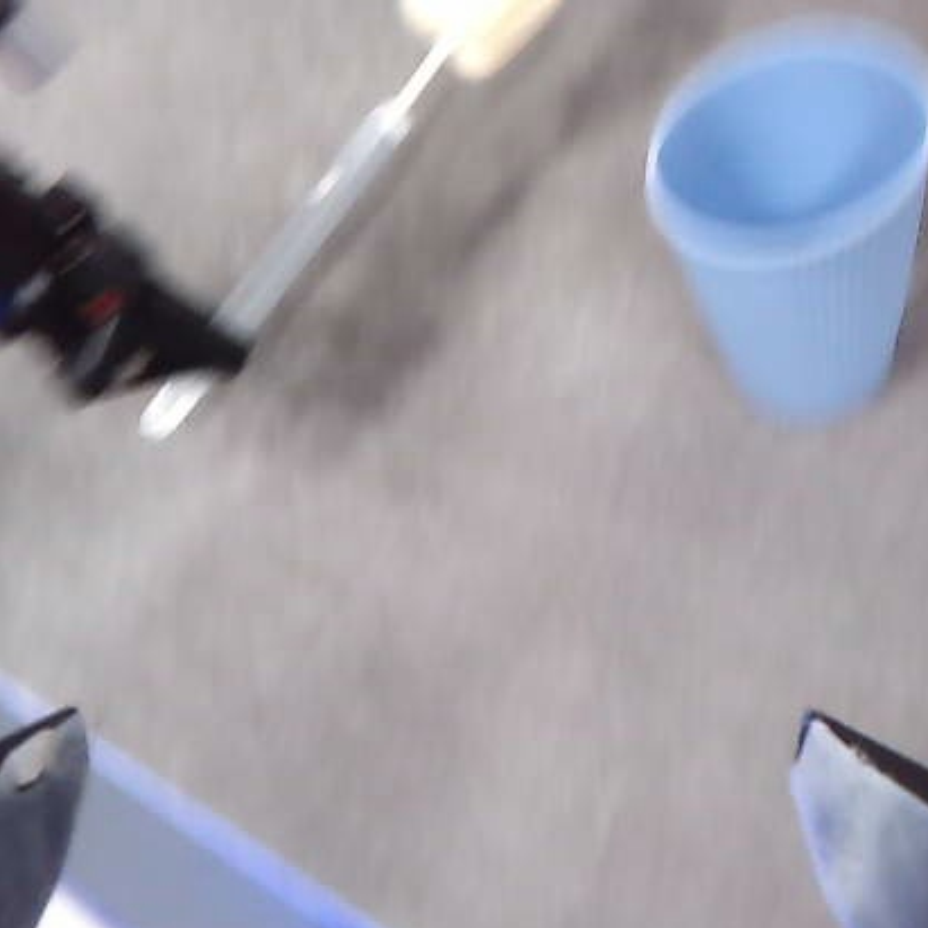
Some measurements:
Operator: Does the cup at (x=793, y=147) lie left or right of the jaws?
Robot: right
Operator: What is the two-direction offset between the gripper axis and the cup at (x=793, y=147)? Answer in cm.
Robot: right by 11.4 cm and up by 7.1 cm
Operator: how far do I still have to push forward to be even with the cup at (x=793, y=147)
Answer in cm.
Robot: 24.4 cm
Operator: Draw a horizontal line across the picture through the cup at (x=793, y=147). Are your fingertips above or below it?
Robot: below
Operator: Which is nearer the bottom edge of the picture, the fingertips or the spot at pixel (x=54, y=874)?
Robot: the spot at pixel (x=54, y=874)
